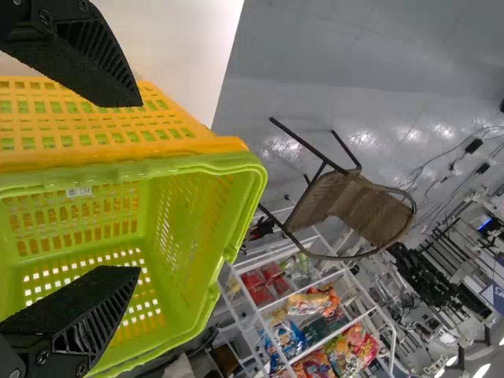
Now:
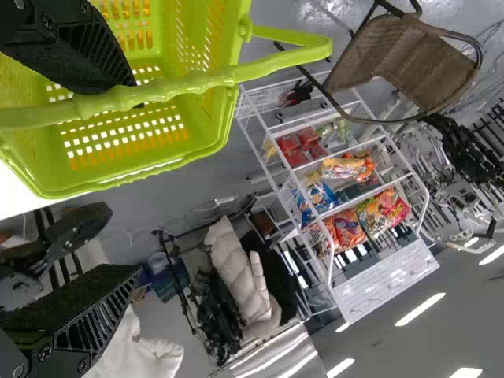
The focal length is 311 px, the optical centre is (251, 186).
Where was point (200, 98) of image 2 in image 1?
[180, 285]
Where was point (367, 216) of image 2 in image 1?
[338, 356]
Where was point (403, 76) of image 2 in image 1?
[354, 216]
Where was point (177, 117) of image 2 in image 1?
[155, 302]
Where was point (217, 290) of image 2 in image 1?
out of view
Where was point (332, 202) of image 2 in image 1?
[301, 342]
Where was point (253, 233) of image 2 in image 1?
[215, 373]
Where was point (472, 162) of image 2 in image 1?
[427, 285]
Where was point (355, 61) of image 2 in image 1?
[311, 205]
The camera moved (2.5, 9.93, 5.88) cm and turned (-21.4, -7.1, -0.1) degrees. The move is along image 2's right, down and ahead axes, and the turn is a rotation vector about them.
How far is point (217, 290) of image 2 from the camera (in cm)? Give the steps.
In image 1: out of view, so can't triangulate
Estimated depth ≈ 315.0 cm
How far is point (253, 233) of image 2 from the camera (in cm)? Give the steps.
In image 1: (215, 373)
Lens distortion: small
With the camera's turn undone = (215, 373) rotated by (21.4, 7.1, 0.1) degrees = (256, 238)
Disparity in y = 238 - 233 = 5 px, too small to triangulate
Estimated depth ≈ 368.9 cm
